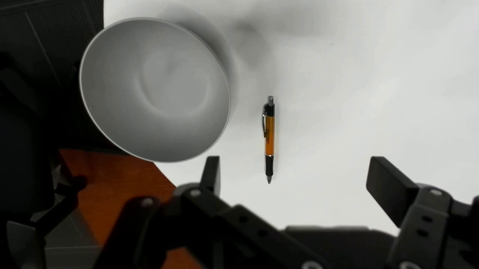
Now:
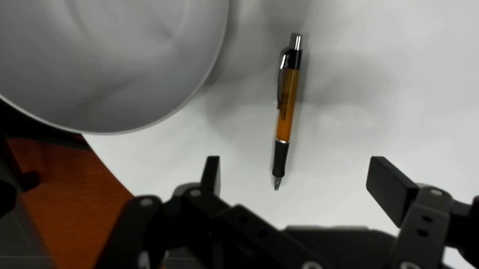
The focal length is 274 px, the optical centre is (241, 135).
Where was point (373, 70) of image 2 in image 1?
[318, 112]
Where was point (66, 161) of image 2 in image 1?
[107, 165]
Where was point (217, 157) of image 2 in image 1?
on the gripper
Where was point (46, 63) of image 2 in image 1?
[137, 125]
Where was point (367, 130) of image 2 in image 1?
[320, 145]
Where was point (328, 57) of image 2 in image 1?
[290, 106]
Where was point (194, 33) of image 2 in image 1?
[213, 102]
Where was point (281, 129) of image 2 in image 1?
[268, 148]
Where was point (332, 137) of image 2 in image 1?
[300, 150]
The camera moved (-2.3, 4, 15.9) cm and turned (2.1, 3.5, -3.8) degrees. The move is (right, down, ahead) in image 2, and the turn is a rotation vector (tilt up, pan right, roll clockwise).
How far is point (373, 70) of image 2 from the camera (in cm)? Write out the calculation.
Same point in image 1: (318, 112)
Lens distortion: small
With the camera's turn undone = (318, 112) rotated by (-2.1, -3.5, 3.8) degrees = (301, 127)
Shift in x = 301 - 373 = -72 px
Pixels from centre = 301 - 241 = 60 px
Depth = (focal length · move right - pixels from centre · move ahead) / shift = (274 · (-2.3) - 60 · 15.9) / (-72) = (-630.2 - 954) / (-72) = -1584.2 / (-72) = 22.0 cm
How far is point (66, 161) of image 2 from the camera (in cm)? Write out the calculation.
Same point in image 1: (107, 165)
Lens distortion: small
With the camera's turn undone = (107, 165) rotated by (-2.1, -3.5, 3.8) degrees = (83, 166)
Shift in x = 83 - 66 = 17 px
Pixels from centre = 83 - 241 = -158 px
Depth = (focal length · move right - pixels from centre · move ahead) / shift = (274 · (-2.3) - (-158) · 15.9) / 17 = (-630.2 - (-2512.2)) / 17 = 1882 / 17 = 110.7 cm
